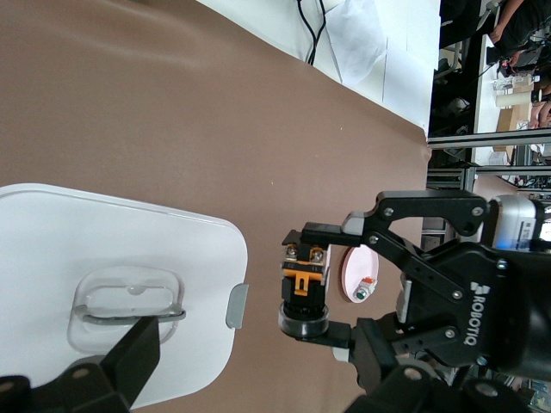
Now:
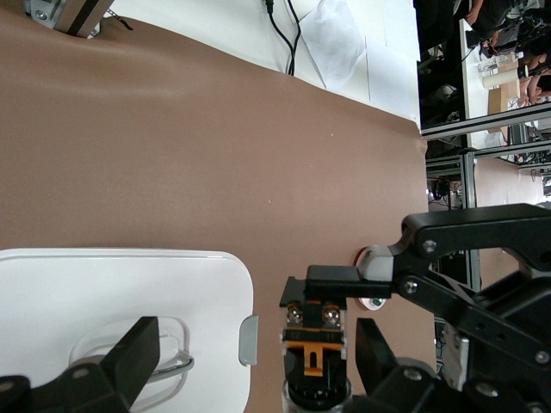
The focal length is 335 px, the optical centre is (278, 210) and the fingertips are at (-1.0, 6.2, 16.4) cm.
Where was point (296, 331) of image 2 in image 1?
[292, 263]
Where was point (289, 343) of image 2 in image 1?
[286, 271]
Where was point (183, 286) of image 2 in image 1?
[184, 245]
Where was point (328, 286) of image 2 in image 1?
[317, 234]
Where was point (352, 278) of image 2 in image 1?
[335, 231]
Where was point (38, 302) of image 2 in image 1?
[53, 236]
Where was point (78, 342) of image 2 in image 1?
[84, 279]
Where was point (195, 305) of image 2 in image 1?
[192, 264]
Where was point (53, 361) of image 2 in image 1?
[61, 292]
